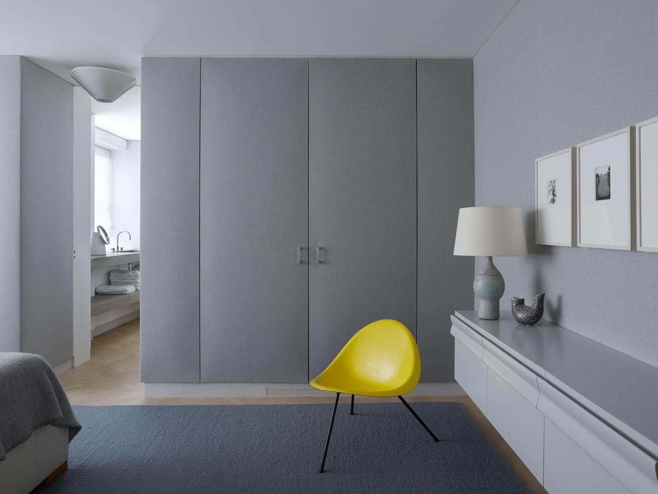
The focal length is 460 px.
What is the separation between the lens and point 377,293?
3570 millimetres

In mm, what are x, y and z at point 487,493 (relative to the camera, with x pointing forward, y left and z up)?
(2188, -772, -1198)

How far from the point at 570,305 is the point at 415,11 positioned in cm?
202

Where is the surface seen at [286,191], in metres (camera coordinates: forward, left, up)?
(3.58, 0.33, 0.43)

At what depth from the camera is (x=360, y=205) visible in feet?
11.7

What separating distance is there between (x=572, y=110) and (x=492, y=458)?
6.18ft

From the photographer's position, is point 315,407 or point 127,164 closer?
point 315,407

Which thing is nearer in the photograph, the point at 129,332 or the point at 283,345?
the point at 283,345

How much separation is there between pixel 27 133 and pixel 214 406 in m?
2.63

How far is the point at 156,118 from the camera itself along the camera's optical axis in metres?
3.61

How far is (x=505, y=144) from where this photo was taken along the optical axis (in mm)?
2981

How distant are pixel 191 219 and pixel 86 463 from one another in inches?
70.2

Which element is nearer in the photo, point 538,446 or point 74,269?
point 538,446

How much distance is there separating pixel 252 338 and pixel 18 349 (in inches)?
71.3

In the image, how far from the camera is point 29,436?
2091 mm

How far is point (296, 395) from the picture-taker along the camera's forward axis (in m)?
3.62

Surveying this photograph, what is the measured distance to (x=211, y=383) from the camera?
3.63 meters

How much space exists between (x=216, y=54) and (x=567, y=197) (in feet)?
9.12

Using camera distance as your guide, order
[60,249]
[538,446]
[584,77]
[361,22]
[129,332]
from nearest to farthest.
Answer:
1. [538,446]
2. [584,77]
3. [361,22]
4. [60,249]
5. [129,332]

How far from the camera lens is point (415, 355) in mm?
2668

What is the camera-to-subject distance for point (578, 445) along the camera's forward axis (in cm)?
134

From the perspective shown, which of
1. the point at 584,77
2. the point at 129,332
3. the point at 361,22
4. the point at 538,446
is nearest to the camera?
the point at 538,446

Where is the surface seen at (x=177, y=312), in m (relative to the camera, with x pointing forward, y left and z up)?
(3.60, 1.18, -0.52)
